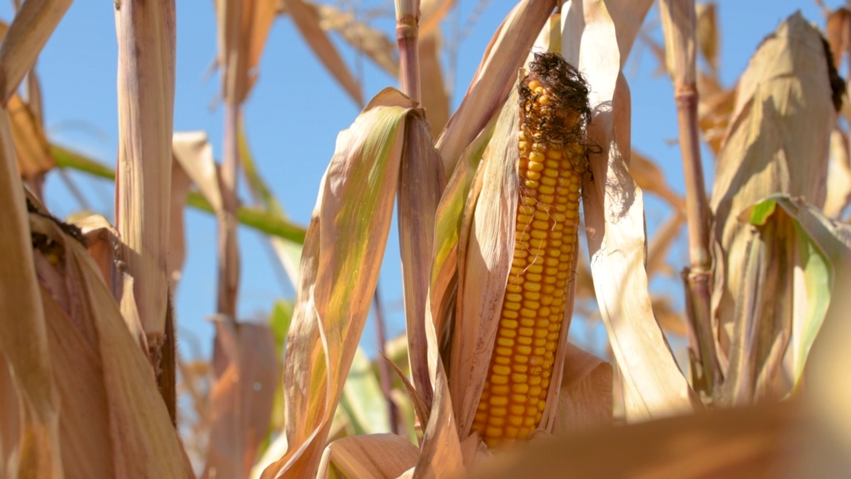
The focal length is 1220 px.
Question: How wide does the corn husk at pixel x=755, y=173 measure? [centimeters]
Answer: 5.5 cm

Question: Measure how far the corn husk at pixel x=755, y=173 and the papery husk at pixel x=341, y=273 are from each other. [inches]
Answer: 10.4 in

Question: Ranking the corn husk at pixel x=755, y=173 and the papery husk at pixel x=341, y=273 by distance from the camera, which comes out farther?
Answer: the corn husk

